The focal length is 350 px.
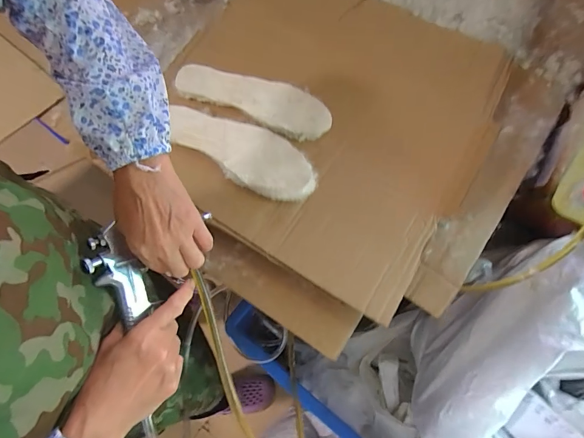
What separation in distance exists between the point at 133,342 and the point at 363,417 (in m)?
0.555

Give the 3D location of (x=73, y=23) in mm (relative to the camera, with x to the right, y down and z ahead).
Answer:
(-171, -153, 274)

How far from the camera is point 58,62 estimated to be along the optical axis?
11.43 inches

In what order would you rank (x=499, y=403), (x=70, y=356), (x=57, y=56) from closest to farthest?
(x=70, y=356), (x=57, y=56), (x=499, y=403)

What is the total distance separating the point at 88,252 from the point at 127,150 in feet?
0.390

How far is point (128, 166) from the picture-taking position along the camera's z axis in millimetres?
310

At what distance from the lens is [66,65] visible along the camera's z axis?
0.947ft

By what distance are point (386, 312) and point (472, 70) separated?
18.13 inches

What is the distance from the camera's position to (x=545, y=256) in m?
0.490

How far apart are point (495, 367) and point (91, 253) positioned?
515 mm

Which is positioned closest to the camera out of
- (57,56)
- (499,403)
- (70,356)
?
(70,356)

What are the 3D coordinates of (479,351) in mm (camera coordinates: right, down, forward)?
(273, 193, 510)

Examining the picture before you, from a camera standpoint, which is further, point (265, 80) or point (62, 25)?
point (265, 80)

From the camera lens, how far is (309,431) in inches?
36.47

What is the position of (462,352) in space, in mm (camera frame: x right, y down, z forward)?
(259, 203, 532)

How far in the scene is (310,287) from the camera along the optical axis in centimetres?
50.7

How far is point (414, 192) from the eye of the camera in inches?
21.27

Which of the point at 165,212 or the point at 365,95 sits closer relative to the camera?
the point at 165,212

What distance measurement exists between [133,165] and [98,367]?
181 millimetres

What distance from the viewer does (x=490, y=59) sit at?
2.058ft

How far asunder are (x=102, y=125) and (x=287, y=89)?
370 mm

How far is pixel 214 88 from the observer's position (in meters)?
0.598
